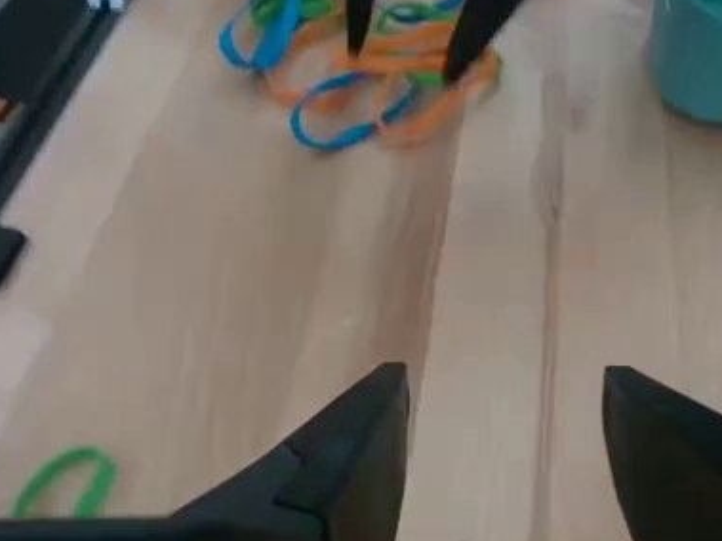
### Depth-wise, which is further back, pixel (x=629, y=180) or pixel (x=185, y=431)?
Pixel (x=629, y=180).

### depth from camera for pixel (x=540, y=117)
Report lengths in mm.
282 millimetres.

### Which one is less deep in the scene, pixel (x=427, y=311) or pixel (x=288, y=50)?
Pixel (x=427, y=311).

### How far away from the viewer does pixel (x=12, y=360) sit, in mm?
240 millimetres.

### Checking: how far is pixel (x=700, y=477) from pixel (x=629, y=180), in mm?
214 millimetres.

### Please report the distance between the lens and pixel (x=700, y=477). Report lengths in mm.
68 millimetres.

